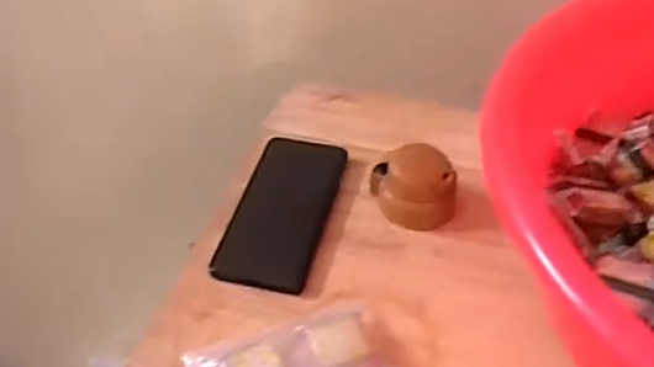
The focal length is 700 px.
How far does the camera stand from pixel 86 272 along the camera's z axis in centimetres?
94.6

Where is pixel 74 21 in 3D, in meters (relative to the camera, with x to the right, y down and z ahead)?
(-0.329, -0.211, 0.913)

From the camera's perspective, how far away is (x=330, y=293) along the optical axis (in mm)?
532

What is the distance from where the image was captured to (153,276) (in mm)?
967

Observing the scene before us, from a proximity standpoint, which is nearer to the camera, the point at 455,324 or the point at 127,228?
the point at 455,324

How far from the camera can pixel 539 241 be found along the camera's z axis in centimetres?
35.7

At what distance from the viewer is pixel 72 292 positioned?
0.944m

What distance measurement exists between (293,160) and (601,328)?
355mm

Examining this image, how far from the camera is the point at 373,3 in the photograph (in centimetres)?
81.2

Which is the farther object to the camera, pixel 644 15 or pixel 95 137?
pixel 95 137

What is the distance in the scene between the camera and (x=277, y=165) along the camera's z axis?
629 mm

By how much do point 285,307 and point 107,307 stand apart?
1.704 ft

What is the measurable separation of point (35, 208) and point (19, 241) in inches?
1.88

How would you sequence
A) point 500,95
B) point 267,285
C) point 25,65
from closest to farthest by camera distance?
point 500,95 → point 267,285 → point 25,65

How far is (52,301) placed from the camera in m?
0.938

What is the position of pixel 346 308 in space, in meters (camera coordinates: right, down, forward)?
(0.014, 0.092, 0.517)

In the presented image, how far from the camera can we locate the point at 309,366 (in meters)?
0.464

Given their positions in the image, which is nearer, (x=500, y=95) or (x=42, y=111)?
(x=500, y=95)

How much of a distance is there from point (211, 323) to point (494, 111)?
250 millimetres

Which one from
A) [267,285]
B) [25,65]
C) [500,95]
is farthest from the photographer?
[25,65]

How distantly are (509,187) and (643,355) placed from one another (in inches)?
4.42

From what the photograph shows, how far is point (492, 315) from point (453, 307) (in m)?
0.029

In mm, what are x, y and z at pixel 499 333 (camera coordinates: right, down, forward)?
(121, 106, 493)
